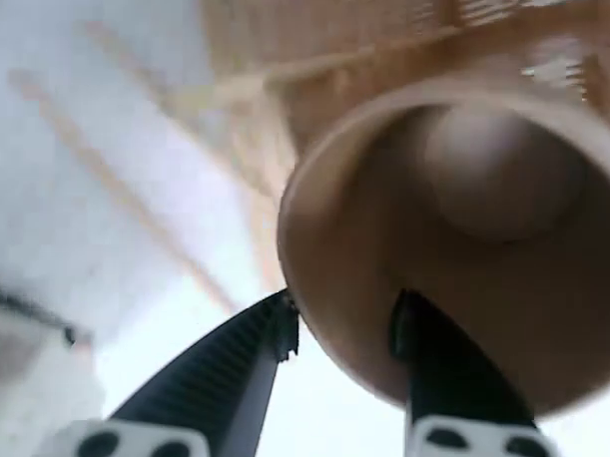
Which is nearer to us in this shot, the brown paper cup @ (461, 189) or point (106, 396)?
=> brown paper cup @ (461, 189)
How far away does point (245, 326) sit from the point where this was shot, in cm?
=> 11.4
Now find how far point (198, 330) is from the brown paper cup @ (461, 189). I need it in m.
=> 0.158
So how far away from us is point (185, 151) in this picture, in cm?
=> 22.2
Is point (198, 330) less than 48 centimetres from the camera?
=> yes
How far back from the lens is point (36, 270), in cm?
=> 21.4
